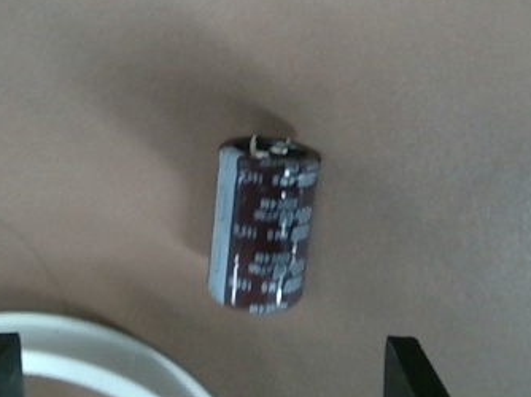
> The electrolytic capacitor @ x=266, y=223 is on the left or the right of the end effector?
For the electrolytic capacitor @ x=266, y=223, it's right.
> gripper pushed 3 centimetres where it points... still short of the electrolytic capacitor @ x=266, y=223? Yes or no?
no
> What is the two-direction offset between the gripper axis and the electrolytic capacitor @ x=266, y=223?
Go 1.7 centimetres to the right and 3.7 centimetres up.
